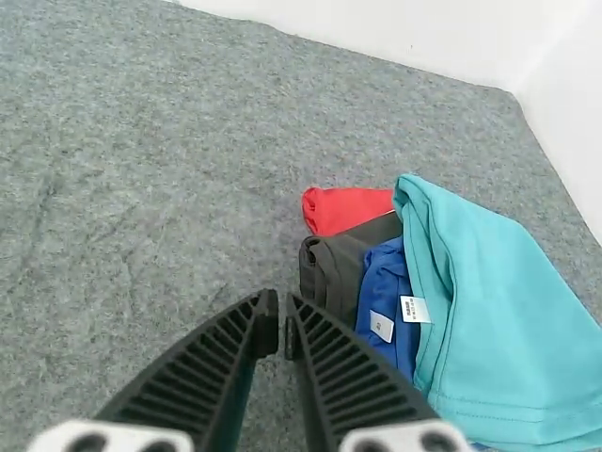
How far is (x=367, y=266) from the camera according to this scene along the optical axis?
10.32 inches

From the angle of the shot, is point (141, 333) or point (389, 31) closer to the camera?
point (141, 333)

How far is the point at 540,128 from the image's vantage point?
0.60 metres

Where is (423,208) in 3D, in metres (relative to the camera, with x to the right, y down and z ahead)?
(0.069, -0.011, 0.256)

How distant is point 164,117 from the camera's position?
1.202 feet

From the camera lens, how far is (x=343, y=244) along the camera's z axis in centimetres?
27.2

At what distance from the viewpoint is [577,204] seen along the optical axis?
53.5 cm

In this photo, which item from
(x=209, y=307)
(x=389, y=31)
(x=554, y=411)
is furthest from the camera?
(x=389, y=31)

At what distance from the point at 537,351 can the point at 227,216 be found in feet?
0.74

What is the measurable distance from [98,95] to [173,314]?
0.20 metres

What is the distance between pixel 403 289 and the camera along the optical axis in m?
0.25

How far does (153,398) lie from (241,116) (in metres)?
0.34

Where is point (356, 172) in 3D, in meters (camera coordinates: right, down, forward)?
(0.045, -0.052, 0.409)

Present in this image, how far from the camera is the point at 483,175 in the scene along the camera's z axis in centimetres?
47.6

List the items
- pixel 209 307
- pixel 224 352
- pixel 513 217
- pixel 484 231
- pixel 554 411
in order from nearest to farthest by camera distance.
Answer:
pixel 224 352 < pixel 554 411 < pixel 484 231 < pixel 209 307 < pixel 513 217

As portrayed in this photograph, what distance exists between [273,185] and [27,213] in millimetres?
178

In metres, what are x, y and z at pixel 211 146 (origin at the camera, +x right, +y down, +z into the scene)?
(-0.085, -0.069, 0.366)

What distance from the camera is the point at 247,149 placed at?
0.38m

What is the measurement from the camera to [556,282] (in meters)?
0.26

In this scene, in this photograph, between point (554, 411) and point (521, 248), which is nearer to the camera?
point (554, 411)

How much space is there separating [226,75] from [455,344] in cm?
33.3

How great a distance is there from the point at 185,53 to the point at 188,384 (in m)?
0.40
